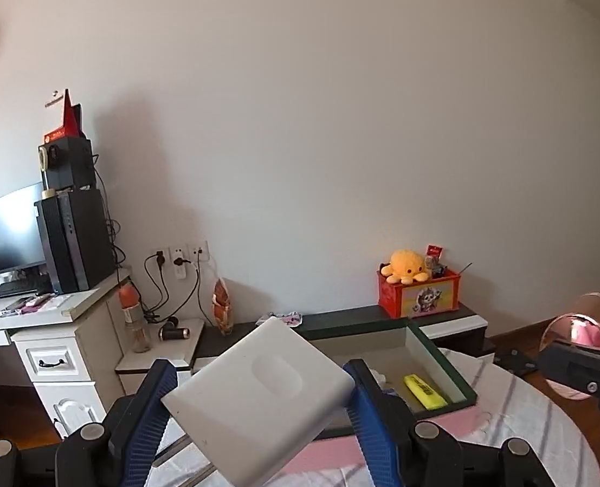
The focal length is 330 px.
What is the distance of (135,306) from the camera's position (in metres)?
1.102

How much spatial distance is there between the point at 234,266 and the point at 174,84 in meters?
0.846

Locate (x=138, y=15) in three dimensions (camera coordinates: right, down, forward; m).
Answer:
(-0.701, -1.107, 1.170)

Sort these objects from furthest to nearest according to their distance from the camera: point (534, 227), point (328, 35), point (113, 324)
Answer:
point (534, 227)
point (328, 35)
point (113, 324)

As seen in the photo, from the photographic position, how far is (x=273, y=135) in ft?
4.406

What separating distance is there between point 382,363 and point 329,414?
0.440 metres

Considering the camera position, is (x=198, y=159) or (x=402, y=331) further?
(x=198, y=159)

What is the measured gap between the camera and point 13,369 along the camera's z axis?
53.43 inches

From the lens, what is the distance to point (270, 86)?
1.312m

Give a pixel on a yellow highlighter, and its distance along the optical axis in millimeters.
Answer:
[424, 390], 390 millimeters

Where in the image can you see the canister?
[580,342]

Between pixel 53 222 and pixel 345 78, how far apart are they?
1310 mm

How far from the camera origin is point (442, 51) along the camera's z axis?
1.383 meters

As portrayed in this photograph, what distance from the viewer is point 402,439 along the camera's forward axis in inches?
2.69

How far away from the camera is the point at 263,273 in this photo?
1.423m

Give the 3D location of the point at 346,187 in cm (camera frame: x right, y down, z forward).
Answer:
(20.2, -24.0, 141.6)

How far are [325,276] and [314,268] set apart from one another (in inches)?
2.44

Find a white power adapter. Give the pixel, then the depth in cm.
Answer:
[258,401], 9.4 cm

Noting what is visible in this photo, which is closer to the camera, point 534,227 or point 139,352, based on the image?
point 139,352

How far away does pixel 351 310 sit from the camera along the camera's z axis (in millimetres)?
1480
